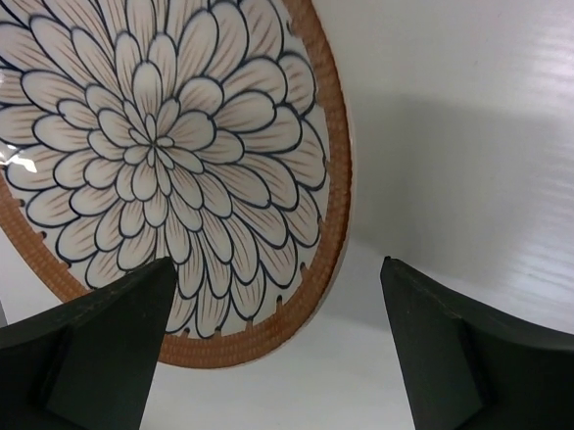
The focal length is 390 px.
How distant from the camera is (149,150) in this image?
17.9cm

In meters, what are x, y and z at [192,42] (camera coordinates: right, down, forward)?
(-0.036, -0.066, 0.147)

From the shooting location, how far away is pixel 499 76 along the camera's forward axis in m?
0.116

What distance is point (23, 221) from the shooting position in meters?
0.209

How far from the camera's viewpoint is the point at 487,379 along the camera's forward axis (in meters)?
0.069

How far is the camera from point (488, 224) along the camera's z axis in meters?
0.133

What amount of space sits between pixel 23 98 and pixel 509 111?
0.214m

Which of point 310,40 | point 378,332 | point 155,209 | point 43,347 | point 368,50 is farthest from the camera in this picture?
point 155,209

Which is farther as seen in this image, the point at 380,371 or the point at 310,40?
the point at 380,371

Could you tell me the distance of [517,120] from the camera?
0.118m

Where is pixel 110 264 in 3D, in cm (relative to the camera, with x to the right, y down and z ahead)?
(-9.7, 2.8, 21.1)

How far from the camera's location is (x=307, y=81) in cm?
11.9

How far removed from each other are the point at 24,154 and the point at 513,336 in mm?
230

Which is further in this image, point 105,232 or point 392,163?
point 105,232

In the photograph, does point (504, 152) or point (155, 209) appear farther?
point (155, 209)

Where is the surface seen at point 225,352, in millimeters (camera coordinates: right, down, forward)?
(-27, 61, 170)

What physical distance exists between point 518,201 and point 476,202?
1.3 cm

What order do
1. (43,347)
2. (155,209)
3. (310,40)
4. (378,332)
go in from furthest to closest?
(155,209)
(378,332)
(310,40)
(43,347)

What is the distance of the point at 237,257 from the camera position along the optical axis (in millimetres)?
178

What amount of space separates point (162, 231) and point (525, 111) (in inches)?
6.44

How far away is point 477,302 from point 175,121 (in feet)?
0.441

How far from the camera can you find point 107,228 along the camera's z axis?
0.689ft
